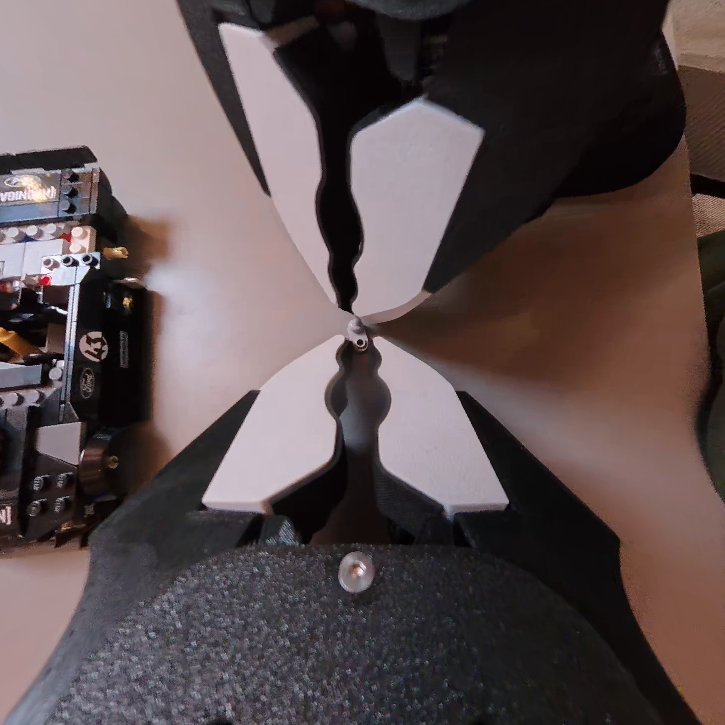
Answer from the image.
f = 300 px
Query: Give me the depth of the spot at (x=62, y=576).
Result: Close to 12.7 cm.
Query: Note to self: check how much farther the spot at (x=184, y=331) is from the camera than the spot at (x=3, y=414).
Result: The spot at (x=184, y=331) sits 3.8 cm further back.
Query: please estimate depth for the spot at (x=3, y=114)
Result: 17.5 cm or so.
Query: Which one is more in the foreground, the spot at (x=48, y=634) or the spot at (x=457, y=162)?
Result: The spot at (x=457, y=162), it seems.
